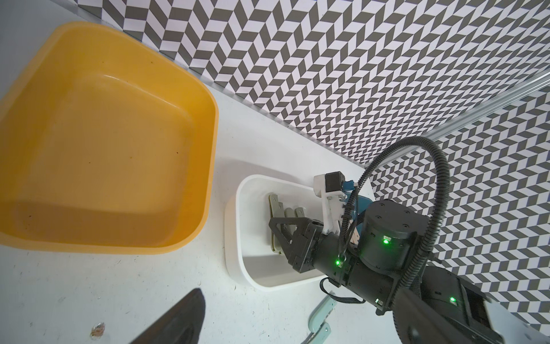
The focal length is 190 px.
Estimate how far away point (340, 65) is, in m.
0.450
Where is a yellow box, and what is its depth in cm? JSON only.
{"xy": [104, 134], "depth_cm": 24.6}
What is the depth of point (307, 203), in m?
0.460
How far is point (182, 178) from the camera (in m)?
0.295
